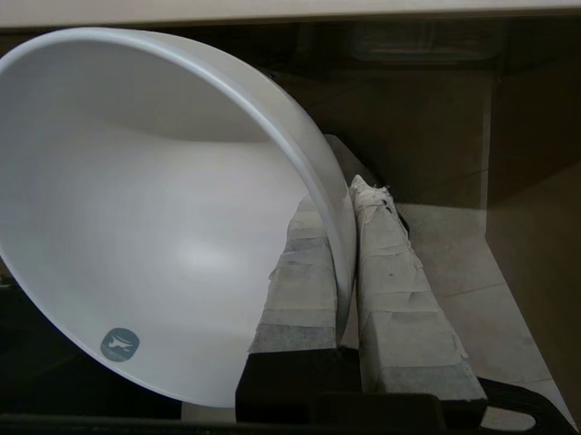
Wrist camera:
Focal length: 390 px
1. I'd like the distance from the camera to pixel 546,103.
50.9 cm
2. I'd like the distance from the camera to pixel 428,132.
91.9 cm
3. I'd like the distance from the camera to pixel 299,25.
20.3 cm
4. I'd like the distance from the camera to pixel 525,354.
117.3 cm
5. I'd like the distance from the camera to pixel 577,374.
43.6 cm
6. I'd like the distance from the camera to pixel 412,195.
100.6 cm
